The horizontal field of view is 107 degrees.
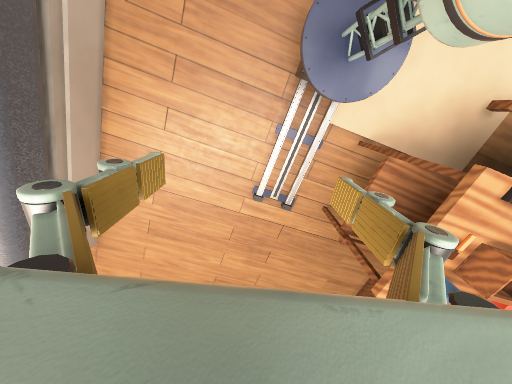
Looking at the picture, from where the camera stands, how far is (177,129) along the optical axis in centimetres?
121.2

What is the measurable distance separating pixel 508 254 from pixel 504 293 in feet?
0.576

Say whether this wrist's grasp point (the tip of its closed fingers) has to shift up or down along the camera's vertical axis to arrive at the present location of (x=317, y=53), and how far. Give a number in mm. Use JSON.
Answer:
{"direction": "up", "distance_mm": 606}

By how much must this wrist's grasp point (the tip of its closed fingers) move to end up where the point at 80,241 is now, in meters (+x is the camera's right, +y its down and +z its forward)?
(-0.058, 0.030, -0.132)

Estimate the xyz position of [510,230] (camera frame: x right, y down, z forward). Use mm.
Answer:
(912, 138, 685)

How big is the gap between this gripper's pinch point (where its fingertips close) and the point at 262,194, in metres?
1.172

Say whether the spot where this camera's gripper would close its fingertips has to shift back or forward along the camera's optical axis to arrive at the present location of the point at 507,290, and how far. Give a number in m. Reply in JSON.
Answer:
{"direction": "forward", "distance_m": 0.521}

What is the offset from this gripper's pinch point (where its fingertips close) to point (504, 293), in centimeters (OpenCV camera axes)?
(92.9, 39.1, 51.2)

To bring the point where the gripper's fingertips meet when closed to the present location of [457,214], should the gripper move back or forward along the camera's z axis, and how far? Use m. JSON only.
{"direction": "forward", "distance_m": 0.451}

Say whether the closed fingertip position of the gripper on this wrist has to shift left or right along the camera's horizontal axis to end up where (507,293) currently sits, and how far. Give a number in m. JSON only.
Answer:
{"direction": "right", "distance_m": 0.949}

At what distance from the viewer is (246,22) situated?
1.007 m

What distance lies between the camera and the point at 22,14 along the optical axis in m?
0.687

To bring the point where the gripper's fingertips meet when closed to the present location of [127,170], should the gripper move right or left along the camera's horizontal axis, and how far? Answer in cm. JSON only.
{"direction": "left", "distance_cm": 8.6}

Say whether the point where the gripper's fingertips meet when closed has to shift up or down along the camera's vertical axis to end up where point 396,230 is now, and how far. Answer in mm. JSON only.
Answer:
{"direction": "down", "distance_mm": 37}

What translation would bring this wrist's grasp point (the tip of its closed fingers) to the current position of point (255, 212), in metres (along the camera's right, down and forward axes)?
(0.000, 0.171, 1.273)

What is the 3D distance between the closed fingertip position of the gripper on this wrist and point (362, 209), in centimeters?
10.4

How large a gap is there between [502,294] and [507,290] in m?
0.054

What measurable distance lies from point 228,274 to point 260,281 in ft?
1.003

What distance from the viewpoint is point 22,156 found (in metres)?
0.832

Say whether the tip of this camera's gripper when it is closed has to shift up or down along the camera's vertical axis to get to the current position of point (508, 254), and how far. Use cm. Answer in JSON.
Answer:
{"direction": "down", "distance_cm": 22.9}
